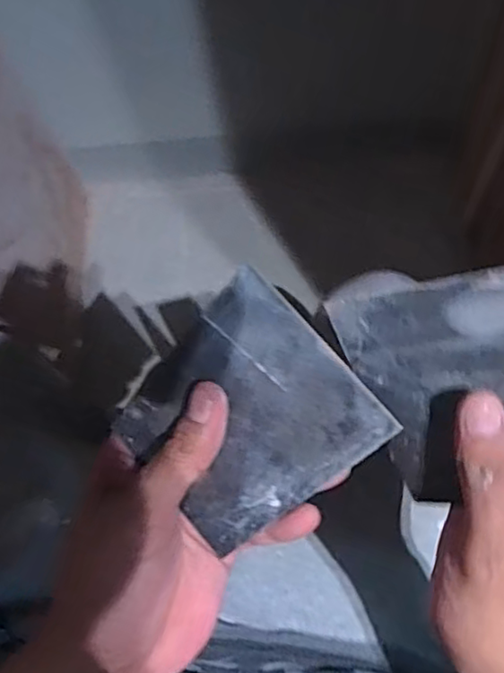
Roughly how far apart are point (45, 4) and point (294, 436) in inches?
27.08

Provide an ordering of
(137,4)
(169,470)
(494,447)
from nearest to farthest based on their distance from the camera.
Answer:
(494,447) < (169,470) < (137,4)

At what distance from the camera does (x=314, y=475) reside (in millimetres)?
272

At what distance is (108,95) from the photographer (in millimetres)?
876

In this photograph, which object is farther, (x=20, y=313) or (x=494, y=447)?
(x=20, y=313)

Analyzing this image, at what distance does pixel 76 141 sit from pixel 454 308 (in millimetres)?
794

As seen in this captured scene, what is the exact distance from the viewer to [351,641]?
1.359ft

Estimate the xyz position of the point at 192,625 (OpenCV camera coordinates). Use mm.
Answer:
(-26, 131, 290)

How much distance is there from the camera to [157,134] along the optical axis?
0.97 m

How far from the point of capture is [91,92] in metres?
0.86

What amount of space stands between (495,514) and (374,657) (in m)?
0.22

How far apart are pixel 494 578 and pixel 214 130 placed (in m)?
0.88

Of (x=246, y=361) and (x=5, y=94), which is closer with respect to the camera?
(x=246, y=361)

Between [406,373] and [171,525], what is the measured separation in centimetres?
11.8

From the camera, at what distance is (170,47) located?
2.800 ft

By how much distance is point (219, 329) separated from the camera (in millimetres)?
286

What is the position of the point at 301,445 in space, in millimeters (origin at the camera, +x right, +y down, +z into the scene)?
(22, 47, 275)

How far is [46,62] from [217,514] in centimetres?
70.7

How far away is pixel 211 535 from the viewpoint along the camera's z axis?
28.4cm

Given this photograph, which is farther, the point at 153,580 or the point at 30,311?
the point at 30,311

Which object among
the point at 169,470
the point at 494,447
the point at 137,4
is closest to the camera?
the point at 494,447

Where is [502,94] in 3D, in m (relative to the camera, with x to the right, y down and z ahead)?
(0.311, -0.299, 0.776)

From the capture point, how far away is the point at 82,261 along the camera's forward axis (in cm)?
107.1
